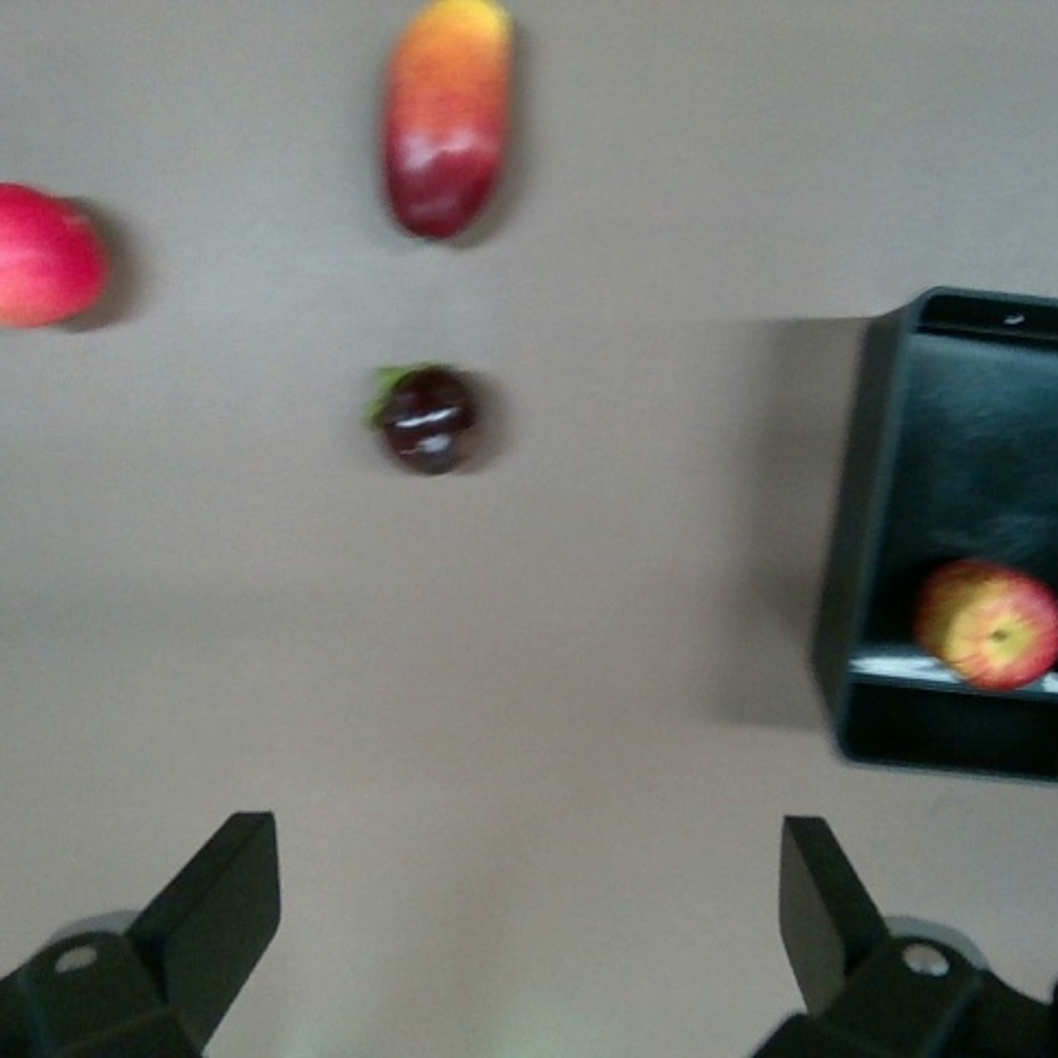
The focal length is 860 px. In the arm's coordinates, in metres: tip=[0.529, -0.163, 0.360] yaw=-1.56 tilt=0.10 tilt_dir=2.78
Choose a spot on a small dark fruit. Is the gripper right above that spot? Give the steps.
Small dark fruit: at (426, 417)
Spot straight below the gripper: (587, 530)
Error right in the picture ~ -0.083 m
Error up in the picture ~ 0.073 m
Picture right, in the arm's axes = (cos(yaw), sin(yaw)) = (cos(-1.56), sin(-1.56)) = (0.011, -1.000)
Picture up, in the arm's axes = (-sin(yaw), cos(yaw)) = (1.000, 0.011)
Move = error right * picture right + error up * picture up = -0.083 * (0.011, -1.000) + 0.073 * (1.000, 0.011) = (0.072, 0.084) m
New position = tip + move = (0.529, -0.163) + (0.072, 0.084) = (0.601, -0.079) m
Distance to move = sqrt(0.072**2 + 0.084**2) = 0.111 m
Lined up (within 0.02 m)? 0.111 >= 0.02, so no
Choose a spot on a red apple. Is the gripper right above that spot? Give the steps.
Red apple: at (988, 618)
Spot straight below the gripper: (587, 530)
Error right in the picture ~ 0.219 m
Error up in the picture ~ -0.041 m
Picture right, in the arm's axes = (cos(yaw), sin(yaw)) = (cos(-1.56), sin(-1.56)) = (0.011, -1.000)
Picture up, in the arm's axes = (-sin(yaw), cos(yaw)) = (1.000, 0.011)
Move = error right * picture right + error up * picture up = 0.219 * (0.011, -1.000) + (-0.041) * (1.000, 0.011) = (-0.039, -0.219) m
New position = tip + move = (0.529, -0.163) + (-0.039, -0.219) = (0.490, -0.382) m
Distance to move = sqrt((-0.039)**2 + (-0.219)**2) = 0.222 m
Lined up (within 0.02 m)? 0.222 >= 0.02, so no
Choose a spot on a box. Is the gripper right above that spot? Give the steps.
Box: at (984, 450)
Spot straight below the gripper: (587, 530)
Error right in the picture ~ 0.236 m
Error up in the picture ~ 0.044 m
Picture right, in the arm's axes = (cos(yaw), sin(yaw)) = (cos(-1.56), sin(-1.56)) = (0.011, -1.000)
Picture up, in the arm's axes = (-sin(yaw), cos(yaw)) = (1.000, 0.011)
Move = error right * picture right + error up * picture up = 0.236 * (0.011, -1.000) + 0.044 * (1.000, 0.011) = (0.047, -0.236) m
New position = tip + move = (0.529, -0.163) + (0.047, -0.236) = (0.576, -0.399) m
Distance to move = sqrt(0.047**2 + (-0.236)**2) = 0.241 m
Lined up (within 0.02 m)? 0.241 >= 0.02, so no
